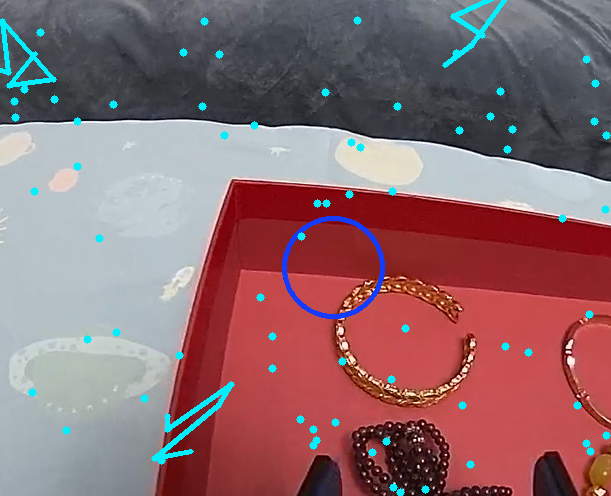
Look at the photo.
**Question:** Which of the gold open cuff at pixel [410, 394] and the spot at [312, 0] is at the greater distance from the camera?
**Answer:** The spot at [312, 0].

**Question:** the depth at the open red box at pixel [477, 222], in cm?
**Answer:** Roughly 20.0 centimeters.

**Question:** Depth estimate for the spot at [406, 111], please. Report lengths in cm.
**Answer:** Roughly 69.9 centimeters.

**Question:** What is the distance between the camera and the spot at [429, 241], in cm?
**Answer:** Roughly 20.9 centimeters.

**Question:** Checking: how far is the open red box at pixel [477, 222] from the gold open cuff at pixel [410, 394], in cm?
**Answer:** Roughly 7.4 centimeters.

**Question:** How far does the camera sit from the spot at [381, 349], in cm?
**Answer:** Roughly 20.2 centimeters.

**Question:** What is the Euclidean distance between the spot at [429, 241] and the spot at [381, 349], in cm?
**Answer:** Roughly 4.9 centimeters.

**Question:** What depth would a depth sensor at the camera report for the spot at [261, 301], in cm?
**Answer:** Roughly 21.7 centimeters.

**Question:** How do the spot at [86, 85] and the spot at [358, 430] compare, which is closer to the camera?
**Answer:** The spot at [358, 430].

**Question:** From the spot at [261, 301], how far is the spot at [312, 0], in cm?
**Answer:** Roughly 56.6 centimeters.

